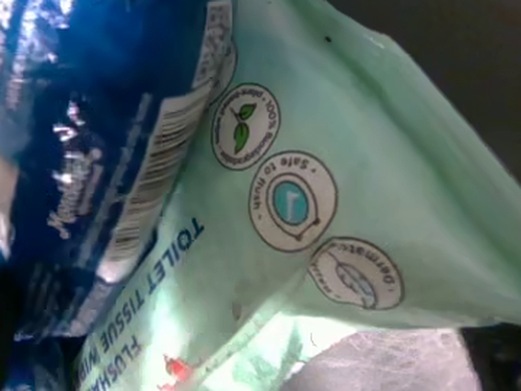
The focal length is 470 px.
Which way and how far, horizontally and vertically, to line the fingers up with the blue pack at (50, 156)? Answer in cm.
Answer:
left by 2.5 cm, then up by 4.0 cm
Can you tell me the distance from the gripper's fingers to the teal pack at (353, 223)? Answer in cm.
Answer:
3.9 cm
